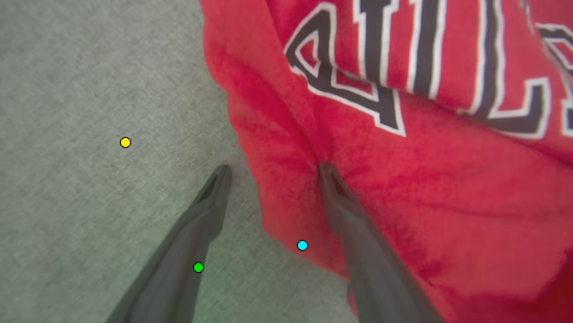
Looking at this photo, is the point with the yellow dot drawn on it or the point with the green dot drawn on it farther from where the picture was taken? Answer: point with the yellow dot drawn on it
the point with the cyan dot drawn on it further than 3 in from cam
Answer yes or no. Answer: Yes.
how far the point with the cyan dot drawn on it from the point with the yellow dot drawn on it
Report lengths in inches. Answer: 3
